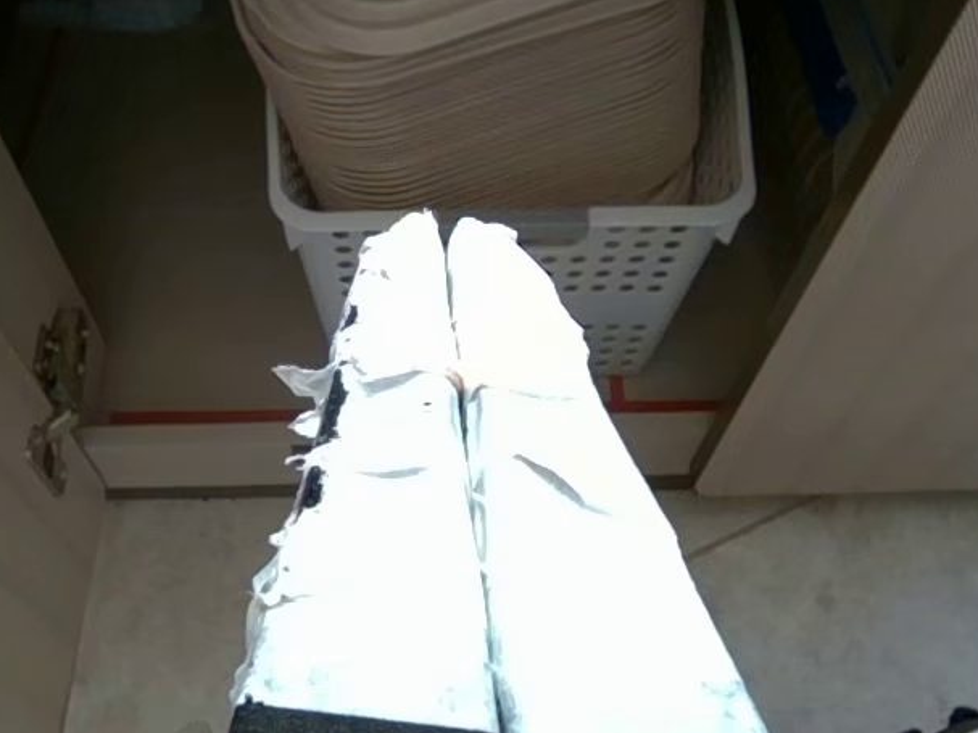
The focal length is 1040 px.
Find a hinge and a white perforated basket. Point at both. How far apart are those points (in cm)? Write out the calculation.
Hinge: pixel (65, 337), depth: about 63.8 cm
White perforated basket: pixel (622, 253), depth: about 58.1 cm
Difference across the image: about 33.1 cm
Depth difference = 63.8 - 58.1 = 5.7 cm
Total distance = sqrt(difference across the image^2 + depth difference^2) = sqrt(33.1^2 + 5.7^2) = 33.6 cm
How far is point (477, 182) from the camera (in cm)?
57.5
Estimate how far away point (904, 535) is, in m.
0.727
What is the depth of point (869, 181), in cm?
41.2
